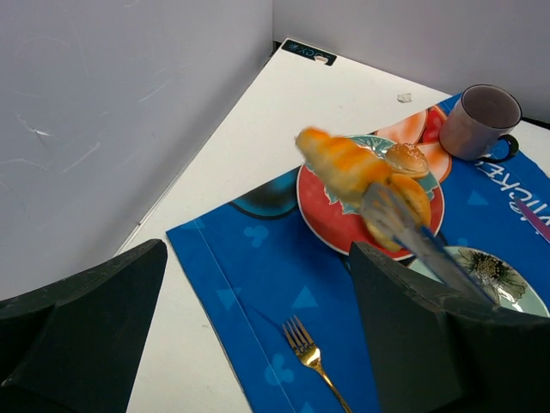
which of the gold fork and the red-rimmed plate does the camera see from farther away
red-rimmed plate
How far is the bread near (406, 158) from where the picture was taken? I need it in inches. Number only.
18.5
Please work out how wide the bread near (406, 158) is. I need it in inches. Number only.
2.3
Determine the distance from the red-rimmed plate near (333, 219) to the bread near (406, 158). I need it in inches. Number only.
5.2
